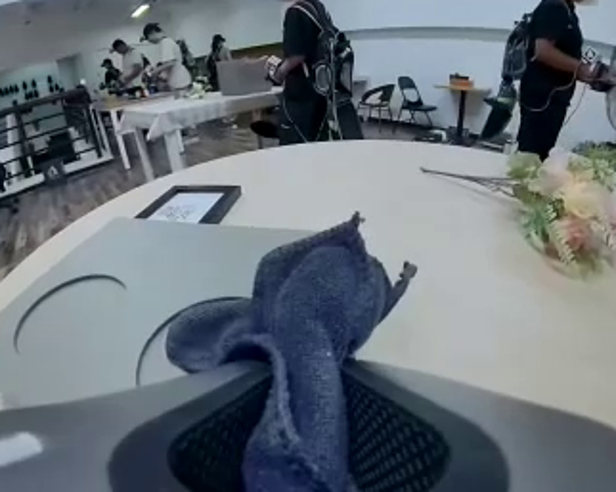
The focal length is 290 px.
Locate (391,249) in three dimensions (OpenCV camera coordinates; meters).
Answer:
(0.089, 0.005, 0.300)

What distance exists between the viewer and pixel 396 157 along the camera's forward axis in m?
0.561

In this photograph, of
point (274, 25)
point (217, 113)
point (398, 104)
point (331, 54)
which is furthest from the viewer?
point (274, 25)

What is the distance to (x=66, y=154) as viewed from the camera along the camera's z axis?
291.6cm

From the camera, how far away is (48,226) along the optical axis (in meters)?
1.885

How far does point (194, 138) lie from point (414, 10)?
3.755 meters

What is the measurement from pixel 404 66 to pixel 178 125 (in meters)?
3.759

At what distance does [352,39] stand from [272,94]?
3.360 m

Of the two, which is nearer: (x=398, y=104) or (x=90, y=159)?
(x=90, y=159)

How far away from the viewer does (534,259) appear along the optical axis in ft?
0.861

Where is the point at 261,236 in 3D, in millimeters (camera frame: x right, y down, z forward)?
(-40, -8, 243)

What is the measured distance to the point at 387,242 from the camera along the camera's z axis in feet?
1.029

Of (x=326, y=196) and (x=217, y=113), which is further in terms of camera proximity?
(x=217, y=113)

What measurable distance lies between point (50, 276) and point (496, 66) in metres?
4.410

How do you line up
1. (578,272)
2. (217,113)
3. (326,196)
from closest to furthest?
(578,272) < (326,196) < (217,113)

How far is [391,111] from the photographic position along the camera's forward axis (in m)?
4.116

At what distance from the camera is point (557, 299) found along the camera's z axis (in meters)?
0.212

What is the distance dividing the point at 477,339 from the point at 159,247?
0.266 m

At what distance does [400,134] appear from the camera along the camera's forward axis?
3.752m

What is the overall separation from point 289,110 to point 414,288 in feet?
5.361

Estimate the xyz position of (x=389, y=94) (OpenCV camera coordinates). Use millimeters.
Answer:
(1214, -2231, 3812)

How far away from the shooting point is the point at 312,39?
1318mm

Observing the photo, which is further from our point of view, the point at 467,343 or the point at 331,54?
the point at 331,54
